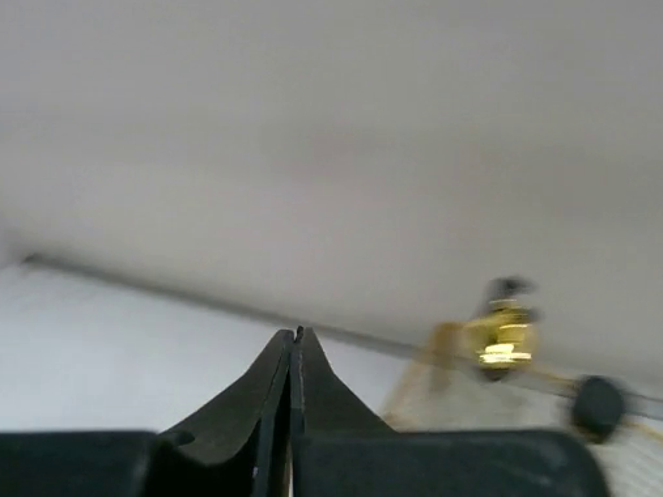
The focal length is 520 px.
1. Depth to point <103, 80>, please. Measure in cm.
About 56.5 centimetres
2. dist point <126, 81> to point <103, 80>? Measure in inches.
About 1.2 inches
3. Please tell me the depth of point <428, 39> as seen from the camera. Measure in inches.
About 16.6 inches
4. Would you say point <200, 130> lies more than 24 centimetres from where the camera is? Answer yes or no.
Yes
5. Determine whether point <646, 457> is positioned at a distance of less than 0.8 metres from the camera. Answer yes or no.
Yes
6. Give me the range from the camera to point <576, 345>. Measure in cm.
About 57.0 centimetres
